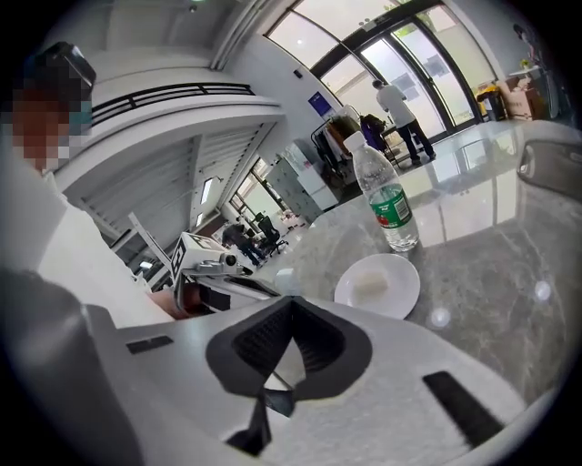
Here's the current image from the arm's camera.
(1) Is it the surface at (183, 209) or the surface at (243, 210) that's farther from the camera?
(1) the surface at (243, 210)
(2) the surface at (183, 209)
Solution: 1
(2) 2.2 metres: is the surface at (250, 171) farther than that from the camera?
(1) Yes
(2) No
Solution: 1
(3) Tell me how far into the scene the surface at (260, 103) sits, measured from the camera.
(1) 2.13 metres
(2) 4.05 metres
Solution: 1
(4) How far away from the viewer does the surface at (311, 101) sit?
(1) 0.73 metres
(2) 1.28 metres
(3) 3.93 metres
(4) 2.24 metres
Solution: 4
